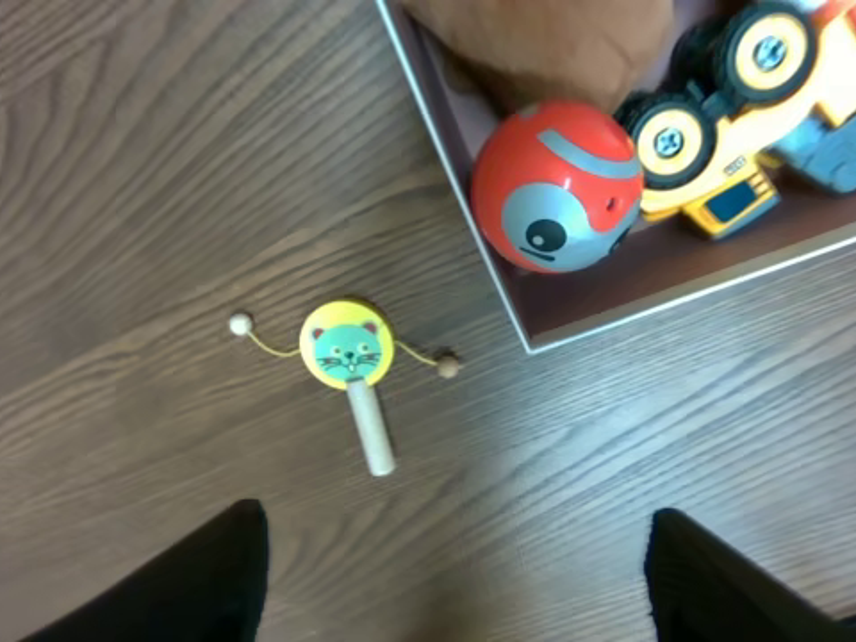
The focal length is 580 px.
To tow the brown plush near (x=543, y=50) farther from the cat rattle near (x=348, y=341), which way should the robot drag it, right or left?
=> right
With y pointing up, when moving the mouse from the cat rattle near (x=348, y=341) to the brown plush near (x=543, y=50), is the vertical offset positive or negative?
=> positive
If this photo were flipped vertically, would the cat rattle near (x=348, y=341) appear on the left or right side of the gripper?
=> left
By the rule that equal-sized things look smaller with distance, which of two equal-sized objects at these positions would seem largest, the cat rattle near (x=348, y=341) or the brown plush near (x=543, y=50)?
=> the brown plush
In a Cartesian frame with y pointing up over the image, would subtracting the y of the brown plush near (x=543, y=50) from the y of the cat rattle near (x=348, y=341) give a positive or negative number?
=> negative
